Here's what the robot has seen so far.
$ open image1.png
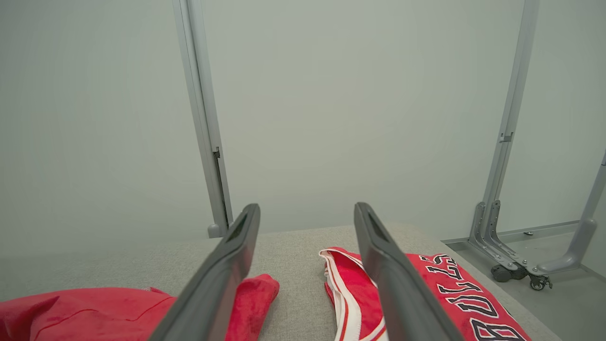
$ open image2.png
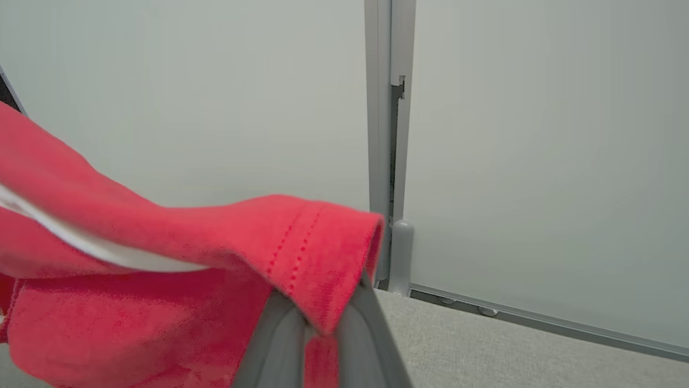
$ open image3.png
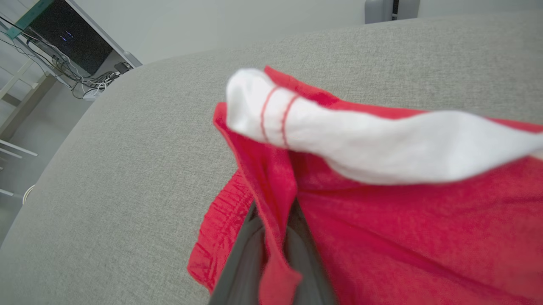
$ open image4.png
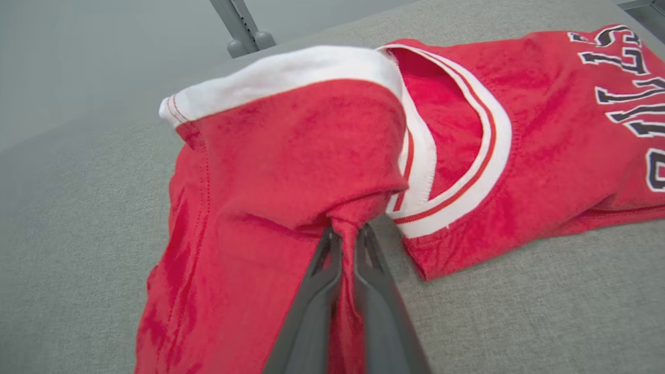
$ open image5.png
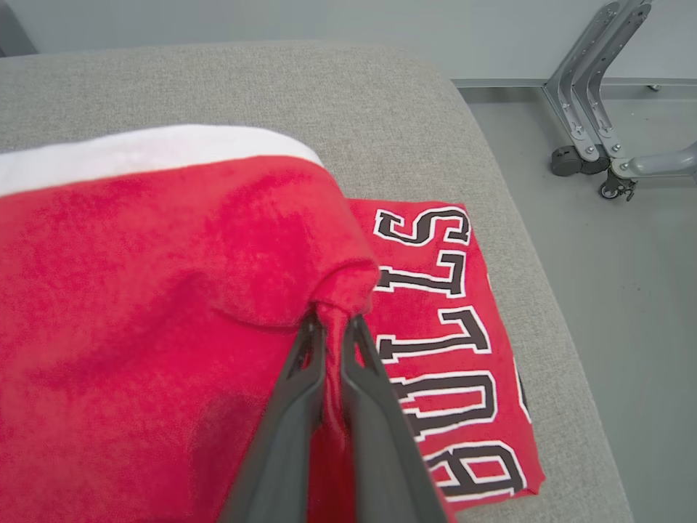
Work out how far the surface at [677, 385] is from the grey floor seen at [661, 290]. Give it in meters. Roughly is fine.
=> Roughly 0.18 meters.
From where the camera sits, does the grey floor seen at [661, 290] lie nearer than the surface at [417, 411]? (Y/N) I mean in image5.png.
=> N
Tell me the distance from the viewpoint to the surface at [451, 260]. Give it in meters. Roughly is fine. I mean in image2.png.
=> The camera is 0.68 meters from the surface at [451, 260].
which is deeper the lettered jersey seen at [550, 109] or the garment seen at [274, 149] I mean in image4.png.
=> My answer is the lettered jersey.
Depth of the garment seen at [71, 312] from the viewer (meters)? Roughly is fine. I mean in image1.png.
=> 0.23 meters, roughly.
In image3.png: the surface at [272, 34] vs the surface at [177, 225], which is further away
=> The surface at [272, 34] is the more distant one.
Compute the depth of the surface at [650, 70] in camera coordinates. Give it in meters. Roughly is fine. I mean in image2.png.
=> 0.44 meters, roughly.
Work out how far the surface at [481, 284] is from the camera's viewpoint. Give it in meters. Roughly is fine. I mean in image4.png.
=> The surface at [481, 284] sits about 0.15 meters away.
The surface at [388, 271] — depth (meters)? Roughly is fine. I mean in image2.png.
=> Looks like 0.73 meters.
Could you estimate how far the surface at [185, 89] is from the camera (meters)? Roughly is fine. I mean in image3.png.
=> Its depth is about 0.30 meters.
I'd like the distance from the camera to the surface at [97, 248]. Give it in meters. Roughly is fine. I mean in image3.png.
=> Looks like 0.21 meters.
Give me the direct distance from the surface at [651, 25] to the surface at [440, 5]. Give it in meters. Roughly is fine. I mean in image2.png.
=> They're about 0.24 meters apart.
